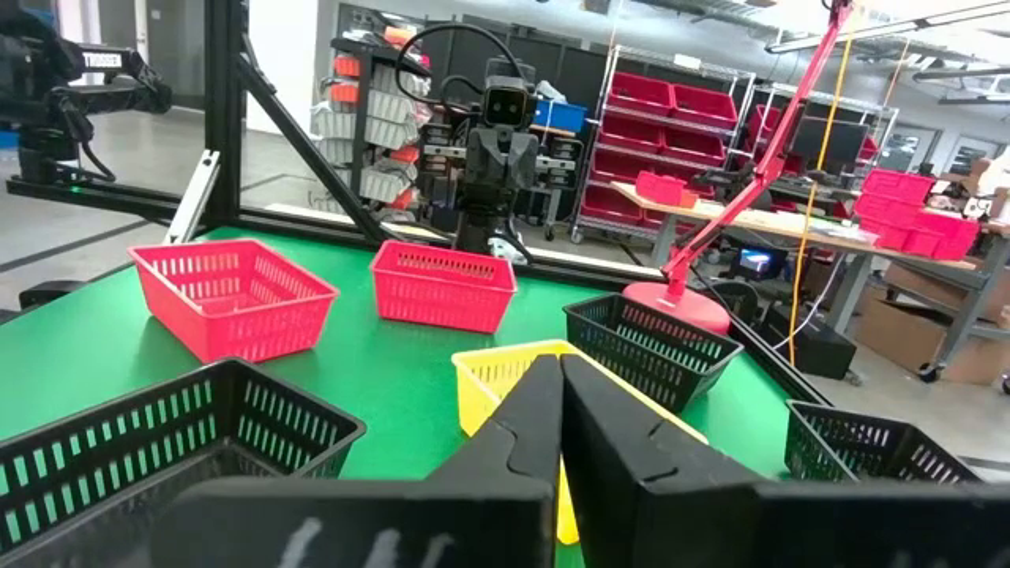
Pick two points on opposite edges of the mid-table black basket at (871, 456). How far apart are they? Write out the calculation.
Physical size ≈ 11.4 cm
Edge pixels: (787, 439), (943, 449)
Size in the image = √((943 - 787)² + (449 - 439)²) = 156 px
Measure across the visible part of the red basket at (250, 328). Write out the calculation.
Physical size ≈ 15.6 cm
Edge pixels: (149, 307), (338, 294)
Size in the image = √((338 - 149)² + (307 - 294)²) = 189 px
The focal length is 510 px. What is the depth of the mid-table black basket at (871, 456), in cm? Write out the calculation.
Distance from the camera = focal length × physical size / size in the image = 510 × 11.4 / 156 = 37.3 cm
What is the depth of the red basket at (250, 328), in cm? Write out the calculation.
Distance from the camera = focal length × physical size / size in the image = 510 × 15.6 / 189 = 42.1 cm
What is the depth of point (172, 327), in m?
0.409
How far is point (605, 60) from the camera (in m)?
4.104
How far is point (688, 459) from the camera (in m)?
0.062
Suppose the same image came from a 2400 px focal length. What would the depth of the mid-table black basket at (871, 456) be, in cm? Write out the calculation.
Distance from the camera = focal length × physical size / size in the image = 2400 × 11.4 / 156 = 175.4 cm
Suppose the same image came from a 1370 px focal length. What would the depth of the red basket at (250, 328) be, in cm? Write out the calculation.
Distance from the camera = focal length × physical size / size in the image = 1370 × 15.6 / 189 = 113.1 cm
